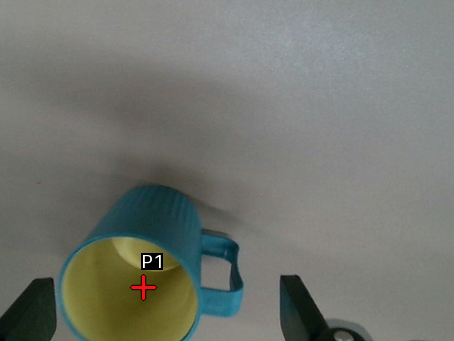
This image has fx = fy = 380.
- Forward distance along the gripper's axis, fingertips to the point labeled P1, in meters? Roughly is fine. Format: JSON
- {"result_m": 0.12}
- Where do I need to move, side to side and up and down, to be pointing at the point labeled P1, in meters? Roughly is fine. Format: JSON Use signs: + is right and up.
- {"right_m": -0.03, "up_m": -0.06}
